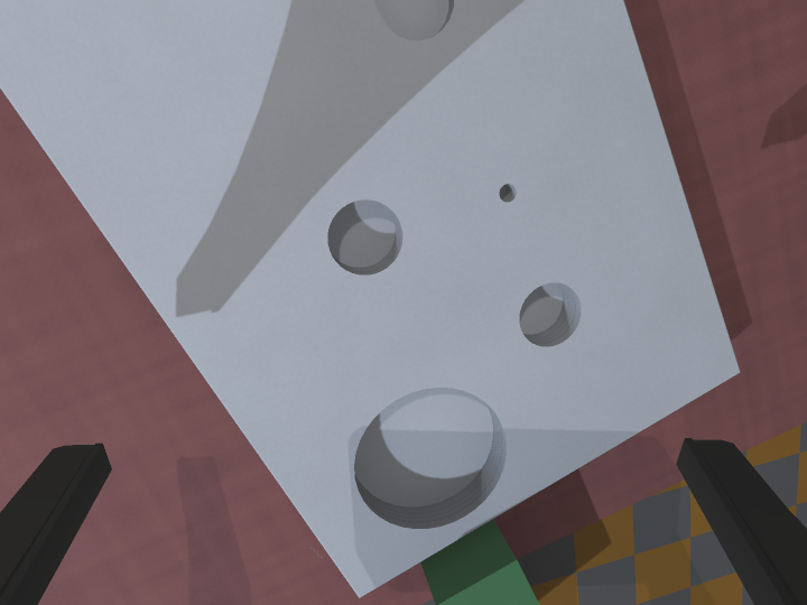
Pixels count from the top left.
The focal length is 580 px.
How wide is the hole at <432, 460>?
approx. 0.039 m

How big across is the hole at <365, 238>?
approx. 0.016 m

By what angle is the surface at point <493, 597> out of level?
approx. 0°

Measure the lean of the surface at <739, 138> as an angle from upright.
approx. 90°

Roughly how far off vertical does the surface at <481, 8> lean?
approx. 90°

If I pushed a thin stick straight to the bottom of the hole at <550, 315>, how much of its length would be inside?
approx. 0.010 m

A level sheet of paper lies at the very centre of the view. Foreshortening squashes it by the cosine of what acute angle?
approx. 20°

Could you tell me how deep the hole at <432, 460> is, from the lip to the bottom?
approx. 0.010 m

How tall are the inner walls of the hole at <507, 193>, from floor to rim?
approx. 0.006 m

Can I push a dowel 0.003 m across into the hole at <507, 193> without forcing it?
yep

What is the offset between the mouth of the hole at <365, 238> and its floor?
approx. 0.008 m

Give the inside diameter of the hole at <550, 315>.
approx. 0.016 m

